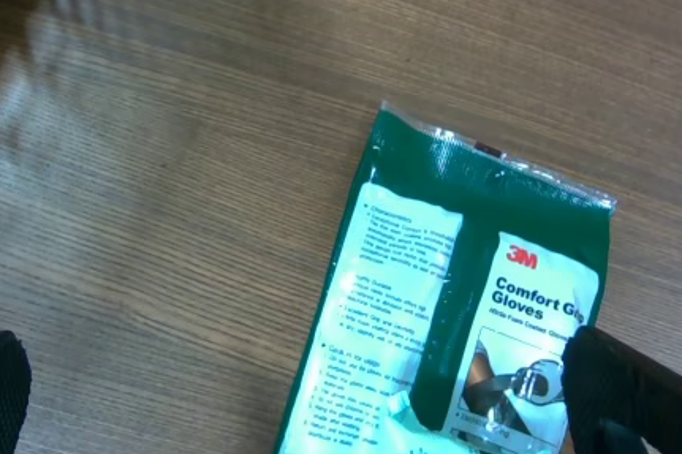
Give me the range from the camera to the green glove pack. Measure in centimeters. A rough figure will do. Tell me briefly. Roughly 24 cm.
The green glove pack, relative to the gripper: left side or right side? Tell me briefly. From what I can see, right.
